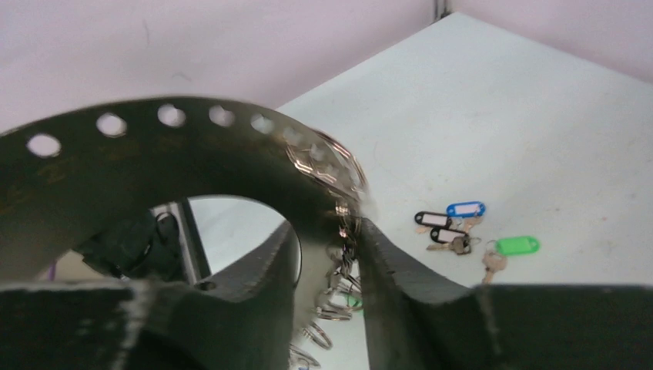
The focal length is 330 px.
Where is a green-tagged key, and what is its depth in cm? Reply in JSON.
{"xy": [522, 244], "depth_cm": 39.2}
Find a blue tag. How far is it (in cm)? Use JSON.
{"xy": [466, 210], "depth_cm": 43.7}
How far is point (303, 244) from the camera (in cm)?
13.1
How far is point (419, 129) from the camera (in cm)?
55.3
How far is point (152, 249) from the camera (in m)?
0.452
